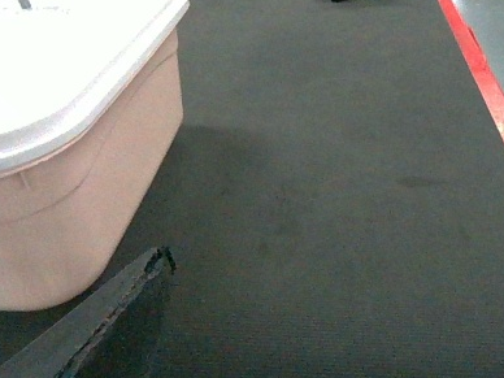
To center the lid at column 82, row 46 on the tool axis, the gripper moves 7.4 inches to the left and 2.0 inches down.
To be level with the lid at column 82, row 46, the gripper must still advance 10.7 inches.
